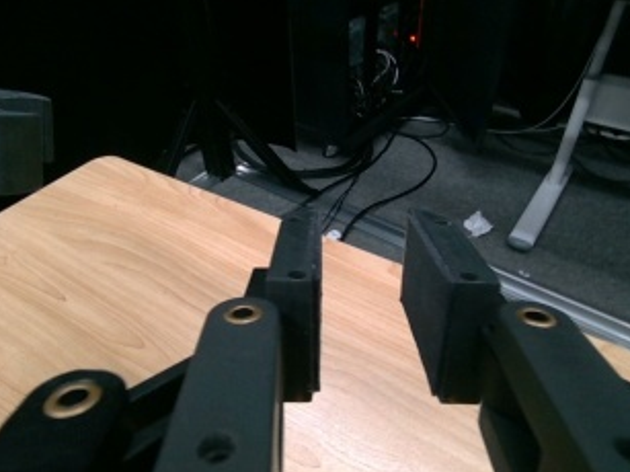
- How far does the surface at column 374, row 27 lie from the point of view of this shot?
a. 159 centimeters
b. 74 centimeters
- a.
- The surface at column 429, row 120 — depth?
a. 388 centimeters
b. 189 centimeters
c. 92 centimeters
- b.
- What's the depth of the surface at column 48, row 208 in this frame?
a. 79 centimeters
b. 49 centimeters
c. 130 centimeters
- b.
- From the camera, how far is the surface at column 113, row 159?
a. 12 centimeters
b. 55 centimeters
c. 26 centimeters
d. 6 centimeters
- b.
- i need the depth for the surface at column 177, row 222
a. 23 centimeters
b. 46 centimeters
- b.
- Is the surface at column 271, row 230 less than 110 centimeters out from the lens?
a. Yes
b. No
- a.
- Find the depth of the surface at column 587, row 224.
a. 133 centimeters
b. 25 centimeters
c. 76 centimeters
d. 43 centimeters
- a.
